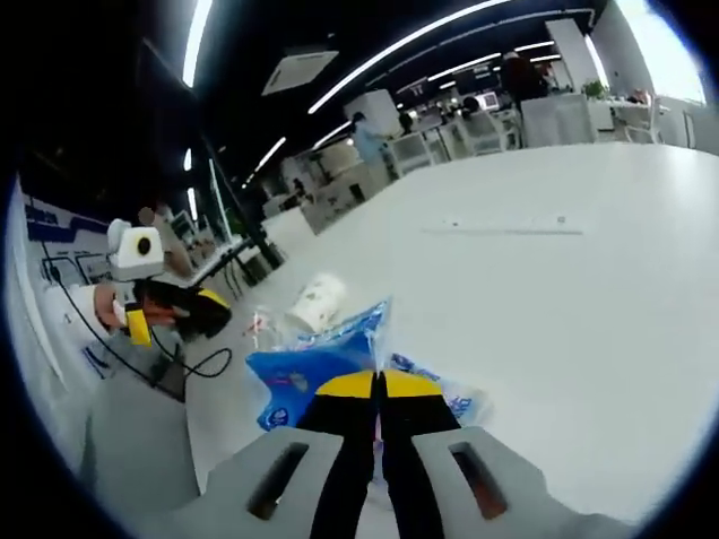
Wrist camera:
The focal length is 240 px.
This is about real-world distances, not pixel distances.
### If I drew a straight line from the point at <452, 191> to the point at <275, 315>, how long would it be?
Approximately 52.9 cm.

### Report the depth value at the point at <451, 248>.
Maybe 36.4 cm.

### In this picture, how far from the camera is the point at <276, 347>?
It's about 31.4 cm away.

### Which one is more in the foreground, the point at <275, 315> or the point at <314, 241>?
Going with the point at <275, 315>.

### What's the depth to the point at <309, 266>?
Depth: 61.1 cm.

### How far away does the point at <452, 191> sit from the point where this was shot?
The camera is 58.0 cm from the point at <452, 191>.

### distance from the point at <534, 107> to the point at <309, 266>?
About 148.2 cm.

